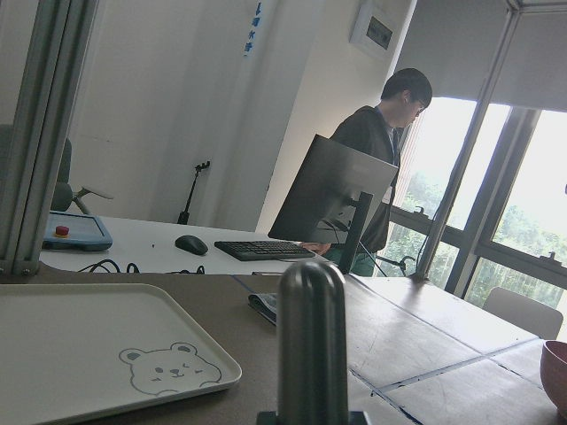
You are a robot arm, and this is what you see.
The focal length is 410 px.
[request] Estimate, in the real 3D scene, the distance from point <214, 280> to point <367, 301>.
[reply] 38.3 cm
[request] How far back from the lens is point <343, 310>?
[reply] I'd say 12.6 cm.
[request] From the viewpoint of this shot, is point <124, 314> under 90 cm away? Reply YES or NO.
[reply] YES
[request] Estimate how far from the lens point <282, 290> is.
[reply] Approximately 12.8 cm.
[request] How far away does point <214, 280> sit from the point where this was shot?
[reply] The depth is 82.3 cm.
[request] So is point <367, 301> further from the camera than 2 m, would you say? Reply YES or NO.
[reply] NO
